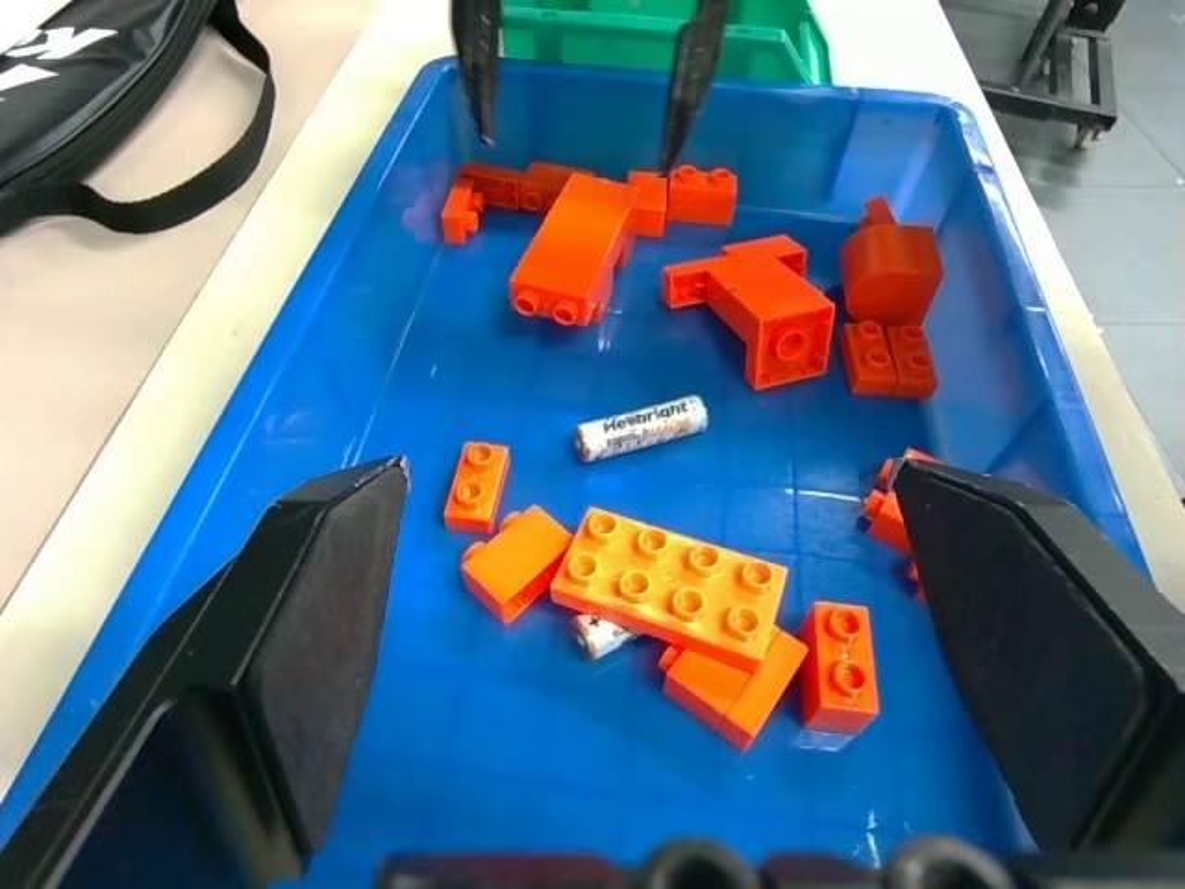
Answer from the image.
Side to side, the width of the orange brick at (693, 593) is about 2.9 centimeters.
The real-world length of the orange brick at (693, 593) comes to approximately 5.6 centimeters.
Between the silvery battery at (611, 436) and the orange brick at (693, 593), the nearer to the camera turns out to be the orange brick.
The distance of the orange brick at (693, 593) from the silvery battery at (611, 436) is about 6.4 centimeters.
